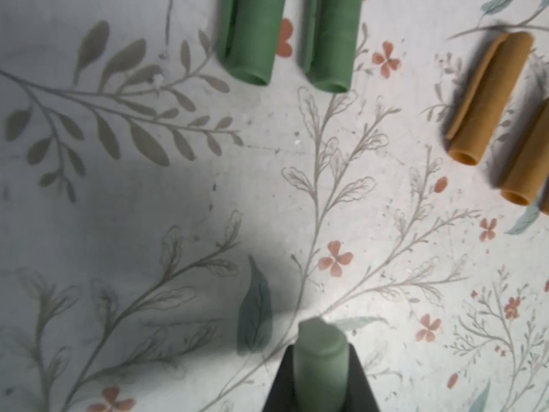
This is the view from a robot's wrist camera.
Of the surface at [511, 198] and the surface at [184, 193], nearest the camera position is the surface at [184, 193].
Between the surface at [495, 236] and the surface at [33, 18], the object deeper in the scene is the surface at [495, 236].
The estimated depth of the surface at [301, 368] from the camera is 70 millimetres.
